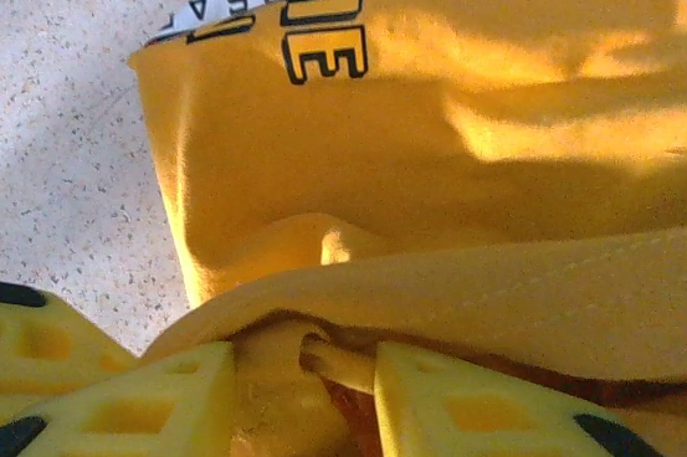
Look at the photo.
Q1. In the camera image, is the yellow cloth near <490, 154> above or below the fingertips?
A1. above

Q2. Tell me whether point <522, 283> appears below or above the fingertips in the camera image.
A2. above

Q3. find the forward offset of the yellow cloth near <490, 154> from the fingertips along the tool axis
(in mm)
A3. 68 millimeters

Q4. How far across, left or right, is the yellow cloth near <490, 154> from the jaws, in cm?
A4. 5.7 centimeters to the right

